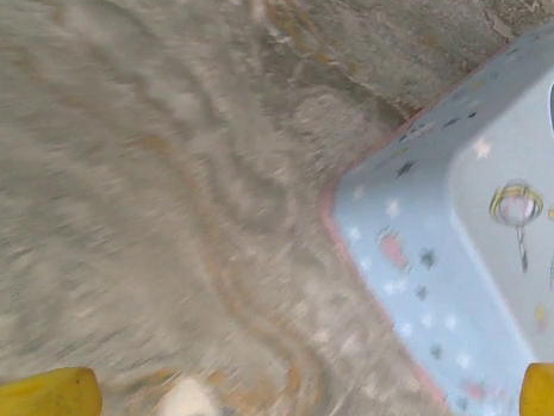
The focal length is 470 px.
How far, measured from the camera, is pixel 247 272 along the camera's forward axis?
0.18 meters

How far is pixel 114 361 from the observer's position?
15.6 cm

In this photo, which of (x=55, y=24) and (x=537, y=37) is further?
(x=537, y=37)

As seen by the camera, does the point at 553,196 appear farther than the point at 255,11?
No

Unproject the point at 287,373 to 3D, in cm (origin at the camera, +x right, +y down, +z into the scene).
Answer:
(0.4, 6.5, 18.2)

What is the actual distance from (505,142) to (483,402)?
0.340 ft

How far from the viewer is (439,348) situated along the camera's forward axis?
17.8cm

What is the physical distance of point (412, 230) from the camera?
0.467ft

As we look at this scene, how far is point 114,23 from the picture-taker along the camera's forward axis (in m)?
0.16

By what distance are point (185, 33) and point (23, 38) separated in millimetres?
52

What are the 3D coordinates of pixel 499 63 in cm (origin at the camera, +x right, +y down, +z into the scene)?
(10.0, -6.5, 20.7)

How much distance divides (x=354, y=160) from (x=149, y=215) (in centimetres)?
8.8

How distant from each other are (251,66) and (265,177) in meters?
0.04

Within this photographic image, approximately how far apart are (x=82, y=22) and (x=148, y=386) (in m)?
0.12

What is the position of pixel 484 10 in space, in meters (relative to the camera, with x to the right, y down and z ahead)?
(0.107, -0.102, 0.237)

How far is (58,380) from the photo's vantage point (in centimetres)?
8.4

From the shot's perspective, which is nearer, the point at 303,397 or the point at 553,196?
the point at 553,196

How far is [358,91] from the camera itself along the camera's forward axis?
20.2cm

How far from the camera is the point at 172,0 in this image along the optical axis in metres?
0.17

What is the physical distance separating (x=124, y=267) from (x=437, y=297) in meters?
0.11

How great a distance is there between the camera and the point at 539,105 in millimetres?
139
